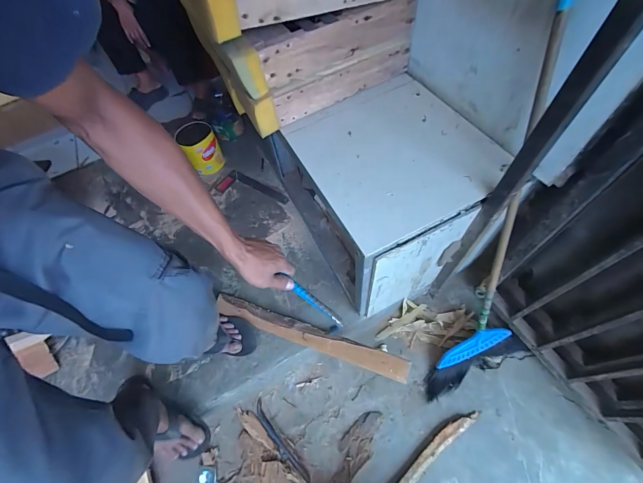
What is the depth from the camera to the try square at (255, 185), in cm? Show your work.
Edge pixels: (213, 185), (288, 198)
Actual size across the line of sight ≈ 30.5 cm
Size in pixels = √((288 - 213)² + (198 - 185)²) = 76 px
Focal length ≈ 290 px
Depth = focal length × actual size / size in pixels = 290 × 30.5 / 76 = 116.4 cm
